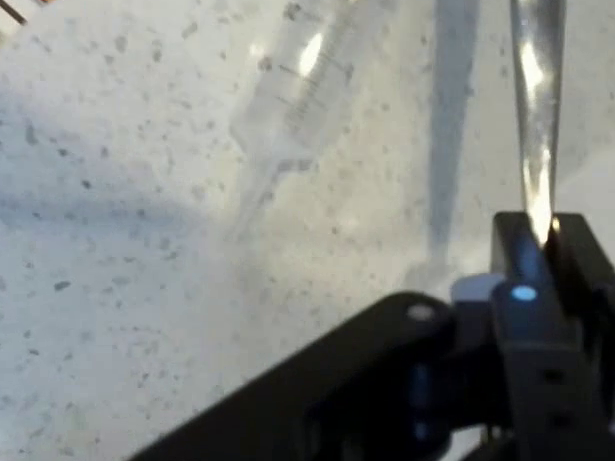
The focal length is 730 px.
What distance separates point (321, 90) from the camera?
0.812 feet

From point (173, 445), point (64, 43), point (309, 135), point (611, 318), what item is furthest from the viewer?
point (309, 135)

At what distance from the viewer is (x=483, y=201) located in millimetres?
268

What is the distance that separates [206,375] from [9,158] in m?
0.09

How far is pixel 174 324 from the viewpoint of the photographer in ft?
0.81

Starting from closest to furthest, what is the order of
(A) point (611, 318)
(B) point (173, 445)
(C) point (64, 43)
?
(B) point (173, 445), (A) point (611, 318), (C) point (64, 43)

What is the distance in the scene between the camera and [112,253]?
0.24 metres

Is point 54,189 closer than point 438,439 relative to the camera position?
No

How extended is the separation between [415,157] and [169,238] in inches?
3.48

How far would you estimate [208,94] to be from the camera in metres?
0.24

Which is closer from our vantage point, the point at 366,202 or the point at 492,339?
the point at 492,339

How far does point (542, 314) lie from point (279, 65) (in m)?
0.15

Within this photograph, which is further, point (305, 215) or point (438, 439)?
point (305, 215)

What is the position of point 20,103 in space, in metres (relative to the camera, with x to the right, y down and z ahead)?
(-0.083, -0.038, 0.227)

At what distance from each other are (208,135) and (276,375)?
0.15 metres

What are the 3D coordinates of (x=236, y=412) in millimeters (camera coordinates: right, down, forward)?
(-9, 24, 100)

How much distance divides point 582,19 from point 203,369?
0.621ft

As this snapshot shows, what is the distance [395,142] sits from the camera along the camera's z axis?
257 mm

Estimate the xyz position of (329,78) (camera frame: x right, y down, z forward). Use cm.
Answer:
(0.8, -5.2, 24.8)

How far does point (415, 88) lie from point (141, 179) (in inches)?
3.84

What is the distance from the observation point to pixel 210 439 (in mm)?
95

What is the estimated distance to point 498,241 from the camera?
0.499 feet

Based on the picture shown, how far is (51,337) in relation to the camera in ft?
0.78
